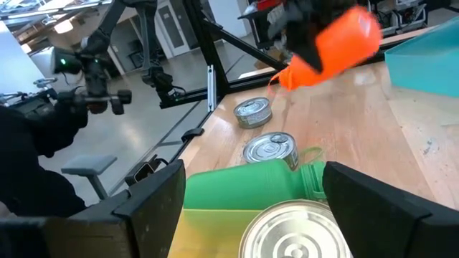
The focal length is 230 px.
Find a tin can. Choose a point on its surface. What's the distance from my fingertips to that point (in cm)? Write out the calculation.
Where the fingertips would meet: pixel (252, 168), depth: about 10.9 cm
Tin can: pixel (252, 111), depth: about 50.3 cm
Ahead = object depth - fingertip depth = 50.3 - 10.9 = 39.4 cm
Right of the fingertips: about 3.8 cm
Down from the fingertips: about -5.8 cm
Total distance = sqrt(ahead^2 + right^2 + down^2) = sqrt(39.4^2 + 3.8^2 + (-5.8)^2) = 40.0 cm
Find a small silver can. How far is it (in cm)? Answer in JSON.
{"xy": [273, 146], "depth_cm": 37.1}
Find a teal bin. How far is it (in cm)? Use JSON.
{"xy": [423, 60], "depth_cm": 38.0}
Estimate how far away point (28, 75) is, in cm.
411.6
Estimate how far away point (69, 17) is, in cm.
459.8
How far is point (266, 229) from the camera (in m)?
0.182
